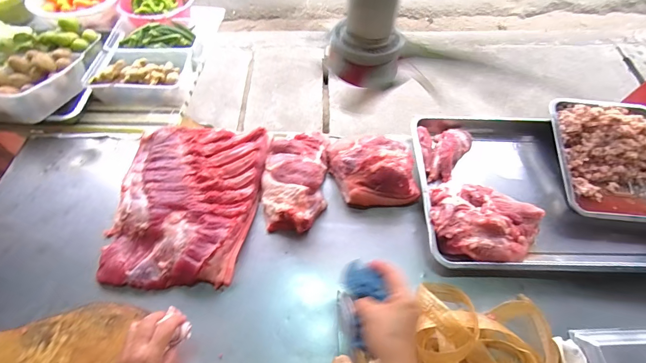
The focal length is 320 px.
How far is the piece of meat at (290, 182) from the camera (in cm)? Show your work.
Endpoints: (302, 132), (299, 233)
Real span ≈ 22.8 cm
Span in pixels = √((302 - 299)² + (233 - 132)²) = 101 px
Distance = focal length × real span / span in pixels = 320 × 22.8 / 101 = 72.2 cm
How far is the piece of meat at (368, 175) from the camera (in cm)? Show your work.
Endpoints: (328, 171), (413, 171)
Real span ≈ 19.4 cm
Span in pixels = 413 - 328 = 85 px
Distance = focal length × real span / span in pixels = 320 × 19.4 / 85 = 73.0 cm
